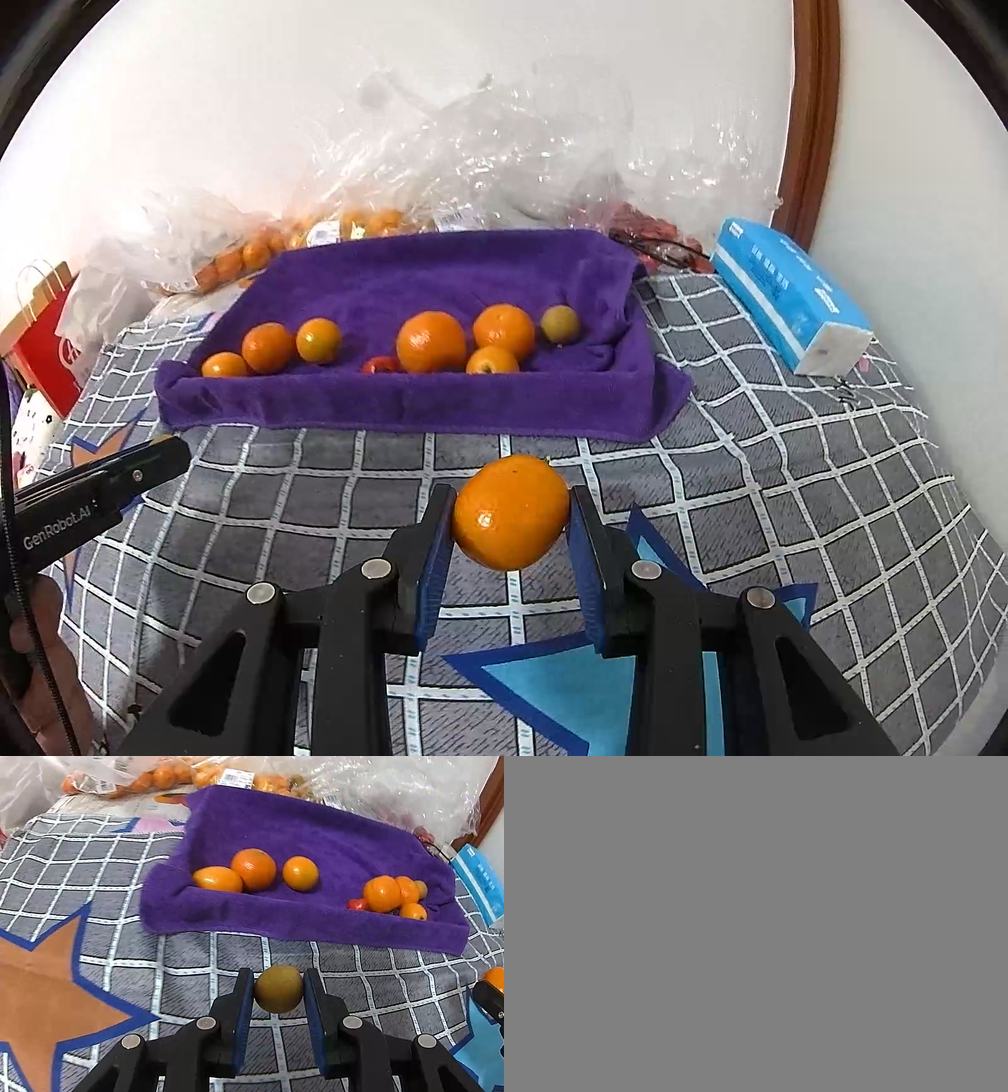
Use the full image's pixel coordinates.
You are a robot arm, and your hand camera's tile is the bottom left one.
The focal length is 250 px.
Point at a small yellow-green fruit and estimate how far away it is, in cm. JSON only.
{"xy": [278, 988], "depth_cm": 11.0}
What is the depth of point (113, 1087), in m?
0.046
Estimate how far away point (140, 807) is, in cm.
28.8
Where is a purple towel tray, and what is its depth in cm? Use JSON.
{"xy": [302, 923], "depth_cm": 19.9}
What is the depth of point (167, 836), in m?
0.253
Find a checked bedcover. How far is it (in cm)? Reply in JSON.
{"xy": [184, 955], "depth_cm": 17.6}
